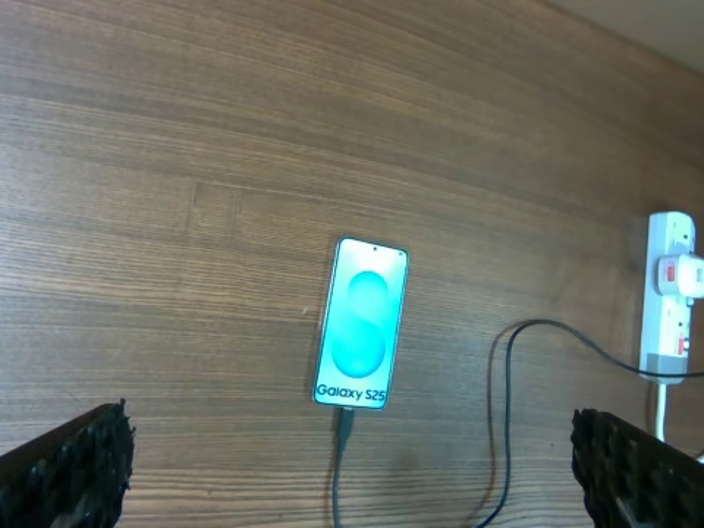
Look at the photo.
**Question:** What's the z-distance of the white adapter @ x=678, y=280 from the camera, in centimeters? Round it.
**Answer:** about 53 centimeters

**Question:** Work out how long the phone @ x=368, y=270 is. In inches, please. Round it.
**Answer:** about 6 inches

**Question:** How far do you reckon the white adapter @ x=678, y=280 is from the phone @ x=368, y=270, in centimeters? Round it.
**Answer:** about 37 centimeters

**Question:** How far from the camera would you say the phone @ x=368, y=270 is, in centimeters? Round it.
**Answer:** about 43 centimeters

